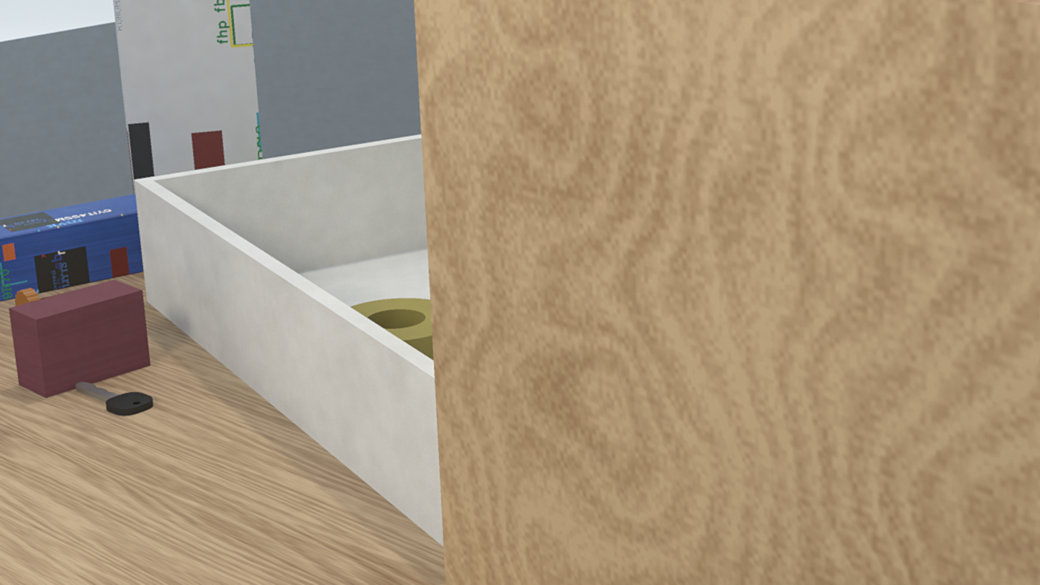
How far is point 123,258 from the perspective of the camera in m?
1.118

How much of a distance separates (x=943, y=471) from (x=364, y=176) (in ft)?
2.295

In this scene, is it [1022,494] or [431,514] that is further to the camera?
[431,514]

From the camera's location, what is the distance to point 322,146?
4.312m

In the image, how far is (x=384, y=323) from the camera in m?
0.972

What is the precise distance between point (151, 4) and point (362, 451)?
1.526ft

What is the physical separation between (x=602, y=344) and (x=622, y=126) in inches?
2.77

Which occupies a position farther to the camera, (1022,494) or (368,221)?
(368,221)

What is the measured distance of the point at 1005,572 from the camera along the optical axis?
44.3cm

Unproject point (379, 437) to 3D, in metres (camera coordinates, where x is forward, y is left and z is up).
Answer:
(0.784, 0.061, -0.063)

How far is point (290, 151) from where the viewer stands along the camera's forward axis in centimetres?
427.3

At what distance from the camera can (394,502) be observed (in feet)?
2.570

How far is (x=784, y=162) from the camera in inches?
18.52

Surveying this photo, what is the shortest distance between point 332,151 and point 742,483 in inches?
24.69

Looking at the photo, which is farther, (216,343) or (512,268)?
(216,343)

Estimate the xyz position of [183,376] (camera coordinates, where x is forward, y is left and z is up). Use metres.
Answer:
(0.948, 0.178, -0.044)

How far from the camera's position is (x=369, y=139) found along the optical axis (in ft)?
14.308
